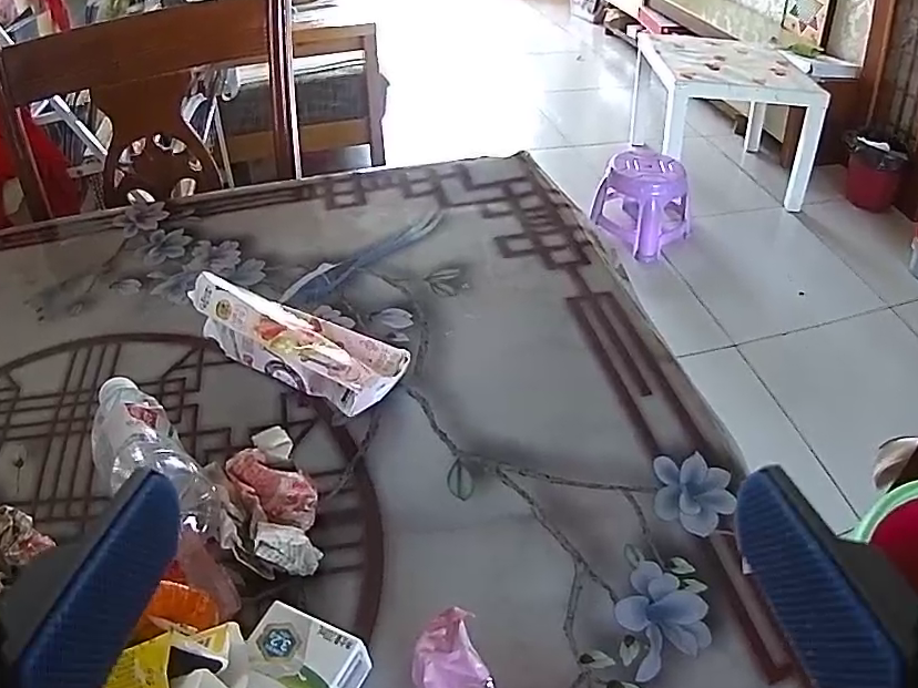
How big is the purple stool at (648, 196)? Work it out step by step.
True size ~ 29.1 cm
Edges: (627, 245), (667, 156)
Size in the image = sqrt((667 - 627)**2 + (245 - 156)**2) = 98 px
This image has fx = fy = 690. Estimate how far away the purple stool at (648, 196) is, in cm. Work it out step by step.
Distance from the camera = focal length * true size / size in the image = 690 * 29.1 / 98 = 204.9 cm
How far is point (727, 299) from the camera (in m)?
1.759
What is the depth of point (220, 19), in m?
0.774
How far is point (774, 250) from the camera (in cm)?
194.7
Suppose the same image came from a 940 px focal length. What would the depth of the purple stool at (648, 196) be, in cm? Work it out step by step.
Distance from the camera = focal length * true size / size in the image = 940 * 29.1 / 98 = 279.1 cm
